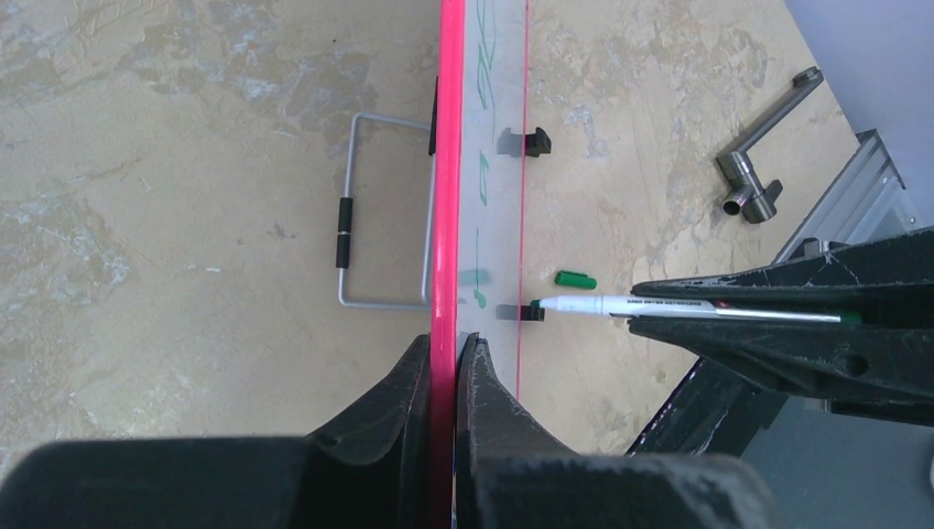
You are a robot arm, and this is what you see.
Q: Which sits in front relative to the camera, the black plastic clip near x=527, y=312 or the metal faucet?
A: Should be the black plastic clip.
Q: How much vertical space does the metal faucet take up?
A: It stands 2.5 centimeters high.
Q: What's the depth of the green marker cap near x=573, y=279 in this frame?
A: Approximately 44.2 centimeters.
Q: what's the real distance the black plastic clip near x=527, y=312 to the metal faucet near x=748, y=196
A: Roughly 28.8 centimeters in a straight line.
